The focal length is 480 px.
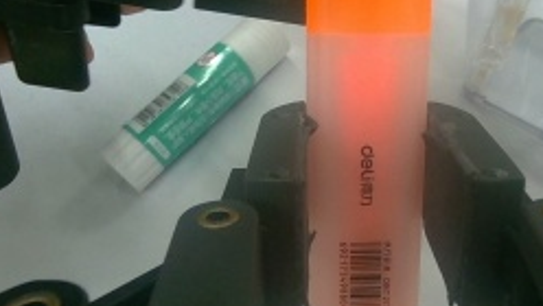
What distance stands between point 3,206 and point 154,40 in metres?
0.110

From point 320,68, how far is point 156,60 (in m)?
0.194

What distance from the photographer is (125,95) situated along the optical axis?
0.251 m

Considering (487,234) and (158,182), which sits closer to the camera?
(487,234)

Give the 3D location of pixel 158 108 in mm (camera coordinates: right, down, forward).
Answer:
(-46, -19, 205)

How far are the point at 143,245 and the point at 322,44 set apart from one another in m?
0.142

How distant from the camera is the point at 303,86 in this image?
22.4 cm

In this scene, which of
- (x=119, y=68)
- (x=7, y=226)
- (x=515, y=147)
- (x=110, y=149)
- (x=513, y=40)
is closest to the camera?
(x=513, y=40)

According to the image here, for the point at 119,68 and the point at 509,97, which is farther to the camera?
the point at 119,68

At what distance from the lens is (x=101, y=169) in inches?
8.91

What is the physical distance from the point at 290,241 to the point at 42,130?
213 millimetres

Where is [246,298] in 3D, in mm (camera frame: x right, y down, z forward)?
(-3, 17, 56)

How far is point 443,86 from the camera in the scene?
0.202 meters

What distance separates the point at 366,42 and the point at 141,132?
140mm

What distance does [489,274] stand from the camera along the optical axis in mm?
73

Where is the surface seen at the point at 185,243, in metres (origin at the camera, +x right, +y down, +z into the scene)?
(-0.011, 0.012, 0.066)

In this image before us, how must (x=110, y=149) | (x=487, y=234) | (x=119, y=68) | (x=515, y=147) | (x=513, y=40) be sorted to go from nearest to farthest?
(x=487, y=234), (x=513, y=40), (x=515, y=147), (x=110, y=149), (x=119, y=68)

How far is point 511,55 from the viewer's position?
16.1cm

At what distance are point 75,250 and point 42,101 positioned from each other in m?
0.096

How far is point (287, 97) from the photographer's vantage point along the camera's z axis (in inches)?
8.77

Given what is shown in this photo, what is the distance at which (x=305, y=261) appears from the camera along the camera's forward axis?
3.05 inches

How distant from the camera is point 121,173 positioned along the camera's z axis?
0.657 ft

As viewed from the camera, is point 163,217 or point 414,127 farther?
point 163,217
